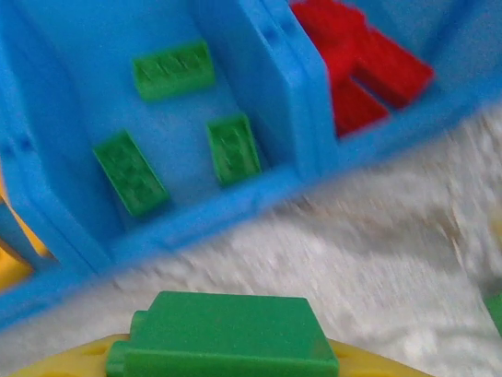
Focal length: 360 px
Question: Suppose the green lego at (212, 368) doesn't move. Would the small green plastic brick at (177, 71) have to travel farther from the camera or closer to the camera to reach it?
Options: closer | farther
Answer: closer

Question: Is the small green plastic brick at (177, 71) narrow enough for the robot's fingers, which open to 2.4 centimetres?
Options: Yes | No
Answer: No

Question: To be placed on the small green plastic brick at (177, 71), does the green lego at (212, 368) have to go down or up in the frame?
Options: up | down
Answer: up

